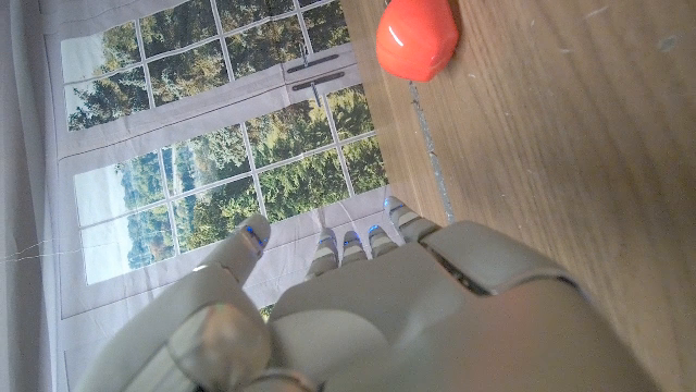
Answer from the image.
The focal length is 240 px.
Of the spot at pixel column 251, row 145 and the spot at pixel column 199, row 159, the spot at pixel column 199, row 159 is higher.
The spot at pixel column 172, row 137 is 17.7 inches above the table.
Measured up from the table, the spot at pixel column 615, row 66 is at 0.0 inches.
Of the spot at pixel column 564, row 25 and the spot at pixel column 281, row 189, the spot at pixel column 564, row 25 is lower.
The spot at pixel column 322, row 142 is 4.7 inches above the table.
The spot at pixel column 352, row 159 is 2.5 inches above the table.
